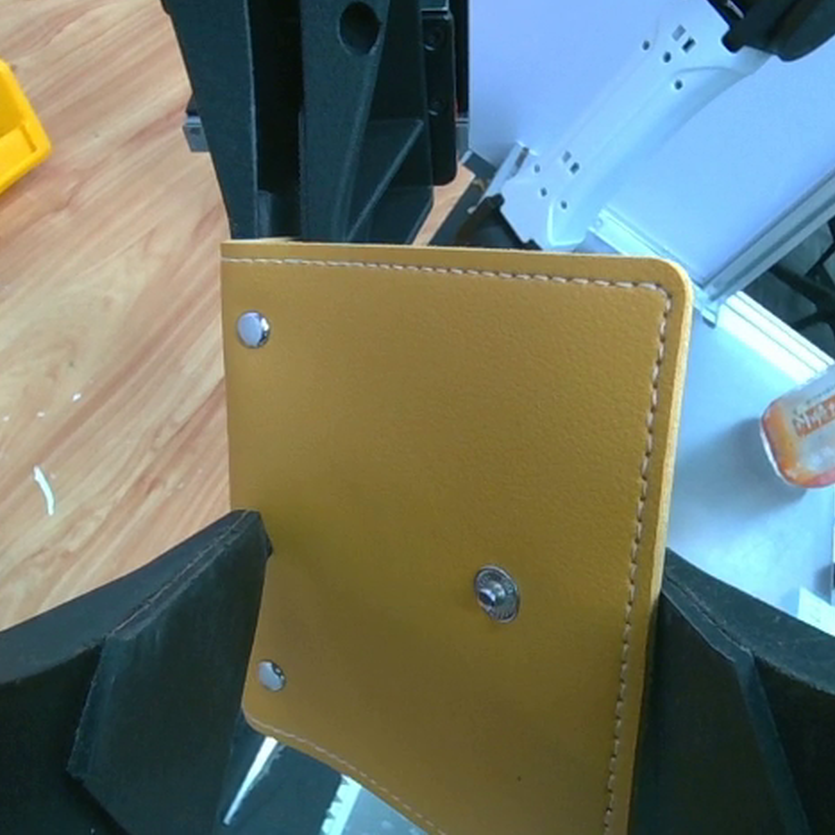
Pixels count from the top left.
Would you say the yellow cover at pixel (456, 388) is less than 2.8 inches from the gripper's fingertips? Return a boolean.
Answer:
true
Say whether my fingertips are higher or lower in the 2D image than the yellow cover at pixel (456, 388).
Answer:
lower
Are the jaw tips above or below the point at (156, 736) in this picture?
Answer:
above
